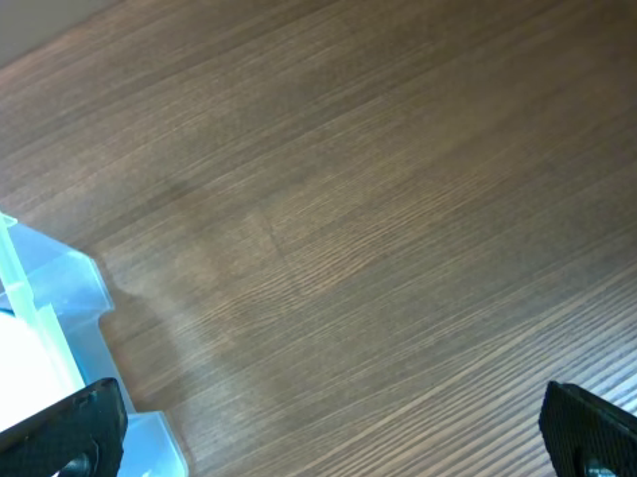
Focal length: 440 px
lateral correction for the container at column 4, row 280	left
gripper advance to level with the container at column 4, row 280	164 mm
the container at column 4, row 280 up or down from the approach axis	down
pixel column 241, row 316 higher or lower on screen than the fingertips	higher
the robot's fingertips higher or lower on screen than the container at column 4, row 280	lower
